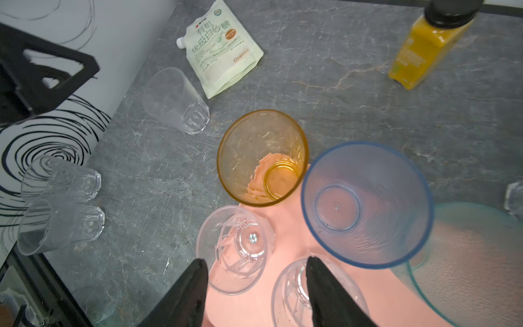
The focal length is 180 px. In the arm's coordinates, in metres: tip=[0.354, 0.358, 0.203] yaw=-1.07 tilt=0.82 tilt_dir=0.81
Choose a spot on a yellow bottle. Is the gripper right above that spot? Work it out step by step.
Yellow bottle: pixel (438, 29)
Going straight down, the gripper lands at: (294, 238)
Error right in the picture ~ 0.173 m
Error up in the picture ~ 0.200 m
Picture right, in the arm's axes = (cos(yaw), sin(yaw)) = (cos(-1.07), sin(-1.07)) = (0.480, -0.877)
Picture up, in the arm's axes = (-sin(yaw), cos(yaw)) = (0.877, 0.480)
Move = error right * picture right + error up * picture up = 0.173 * (0.480, -0.877) + 0.200 * (0.877, 0.480) = (0.258, -0.056) m
New position = tip + move = (0.354, 0.358) + (0.258, -0.056) = (0.612, 0.302) m
Distance to move = sqrt(0.258**2 + (-0.056)**2) = 0.264 m
Lined up (within 0.02 m)? 0.264 >= 0.02, so no
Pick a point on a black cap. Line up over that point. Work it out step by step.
Black cap: pixel (447, 14)
Going straight down, the gripper lands at: (294, 238)
Error right in the picture ~ 0.174 m
Error up in the picture ~ 0.202 m
Picture right, in the arm's axes = (cos(yaw), sin(yaw)) = (cos(-1.07), sin(-1.07)) = (0.480, -0.877)
Picture up, in the arm's axes = (-sin(yaw), cos(yaw)) = (0.877, 0.480)
Move = error right * picture right + error up * picture up = 0.174 * (0.480, -0.877) + 0.202 * (0.877, 0.480) = (0.261, -0.056) m
New position = tip + move = (0.354, 0.358) + (0.261, -0.056) = (0.615, 0.302) m
Distance to move = sqrt(0.261**2 + (-0.056)**2) = 0.267 m
Lined up before moving (within 0.02 m)? 0.267 >= 0.02, so no
